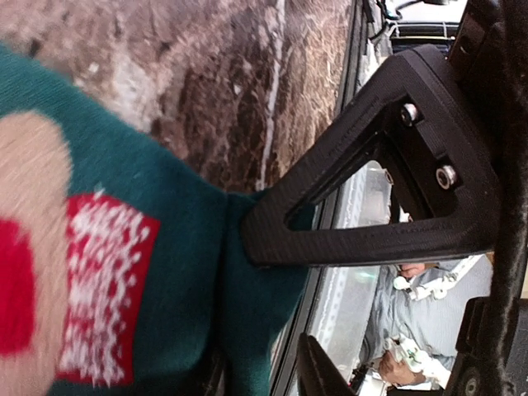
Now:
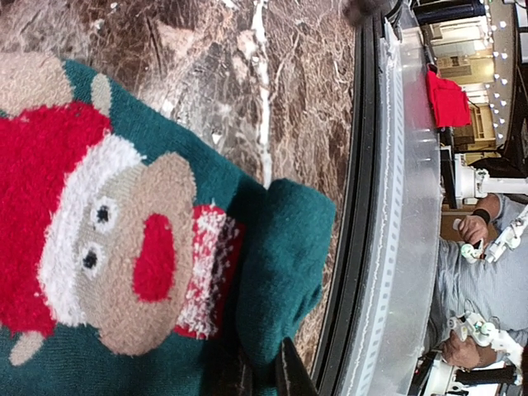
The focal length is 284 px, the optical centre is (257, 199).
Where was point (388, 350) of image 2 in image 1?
[334, 352]
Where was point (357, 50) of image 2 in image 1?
[345, 59]
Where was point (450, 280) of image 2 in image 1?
[386, 300]
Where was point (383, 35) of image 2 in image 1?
[365, 54]
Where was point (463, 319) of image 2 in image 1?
[397, 342]
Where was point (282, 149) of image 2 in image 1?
[282, 121]
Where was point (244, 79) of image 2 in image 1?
[265, 48]
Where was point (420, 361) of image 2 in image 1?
[353, 375]
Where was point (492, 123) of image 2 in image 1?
hidden
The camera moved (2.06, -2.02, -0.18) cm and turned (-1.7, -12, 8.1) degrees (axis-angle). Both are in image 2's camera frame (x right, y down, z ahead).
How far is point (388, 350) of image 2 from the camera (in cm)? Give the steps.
In image 1: (334, 352)
Lens distortion: too large to triangulate
Depth by eye ≈ 25.6 cm
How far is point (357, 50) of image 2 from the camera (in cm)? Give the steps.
In image 1: (345, 59)
Lens distortion: too large to triangulate
Depth by eye ≈ 19.6 cm
